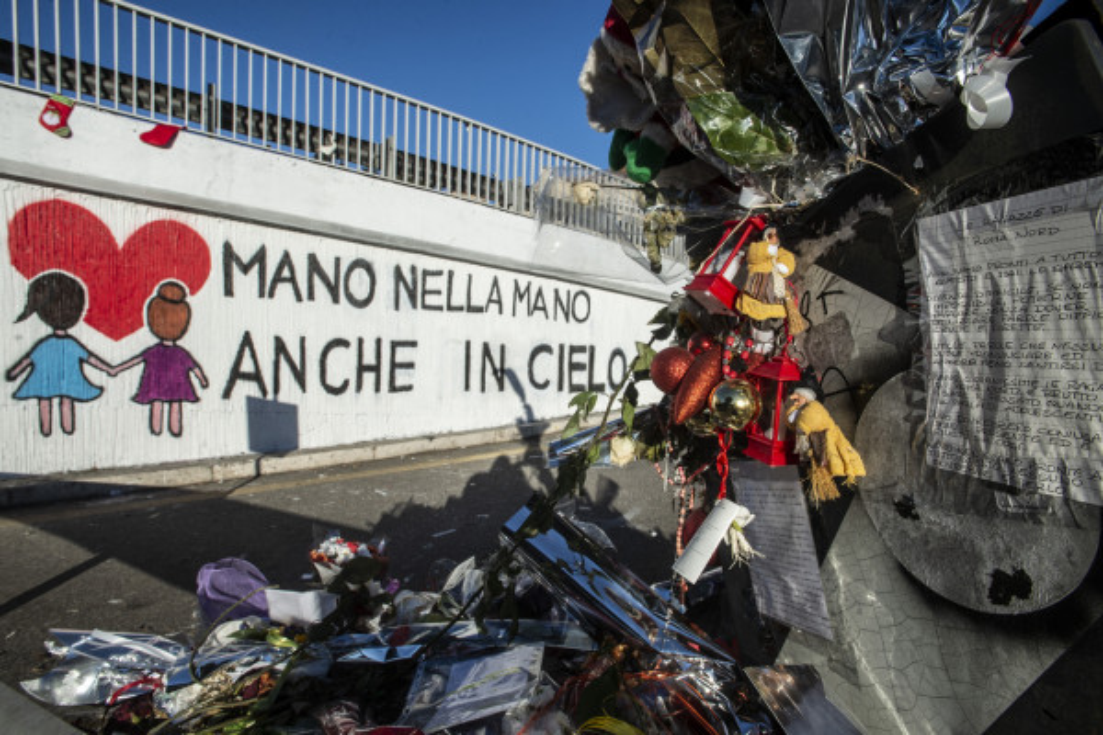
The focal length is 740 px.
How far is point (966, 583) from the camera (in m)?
0.76
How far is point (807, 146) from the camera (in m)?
0.89
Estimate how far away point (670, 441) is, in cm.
116.0
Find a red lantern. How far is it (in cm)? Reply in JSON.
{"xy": [773, 412], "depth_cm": 92.2}
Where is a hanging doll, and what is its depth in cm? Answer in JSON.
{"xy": [767, 296], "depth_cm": 90.3}
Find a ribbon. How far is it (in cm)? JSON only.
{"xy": [989, 96], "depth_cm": 67.7}
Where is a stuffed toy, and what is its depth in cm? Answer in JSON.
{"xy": [822, 445], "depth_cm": 82.5}
